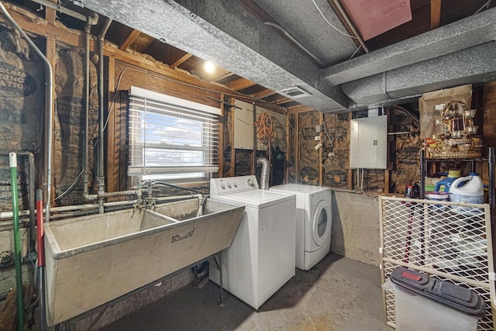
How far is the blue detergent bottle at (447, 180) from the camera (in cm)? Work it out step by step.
Edge pixels: (455, 170), (438, 191)
Physical span ~ 24.4 cm
Span in the image = sqrt((455 - 438)**2 + (191 - 170)**2) = 27 px
Focal length ~ 200 px
Depth = focal length * physical span / span in the image = 200 * 24.4 / 27 = 180.7 cm
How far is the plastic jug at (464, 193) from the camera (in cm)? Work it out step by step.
Edge pixels: (471, 172), (471, 214)
Physical span ~ 33.2 cm
Span in the image = 214 - 172 = 42 px
Depth = focal length * physical span / span in the image = 200 * 33.2 / 42 = 158.1 cm
